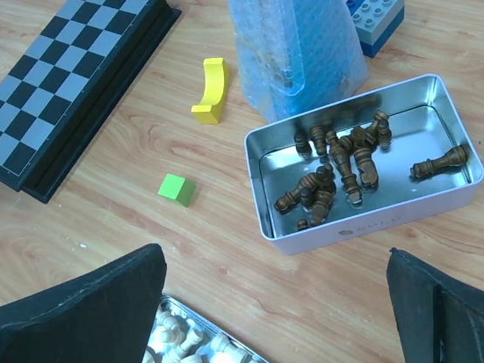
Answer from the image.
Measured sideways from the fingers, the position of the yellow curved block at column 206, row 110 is 0.087 m to the left.
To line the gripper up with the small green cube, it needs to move 0.113 m to the left.
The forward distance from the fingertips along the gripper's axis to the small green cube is 0.185 m.
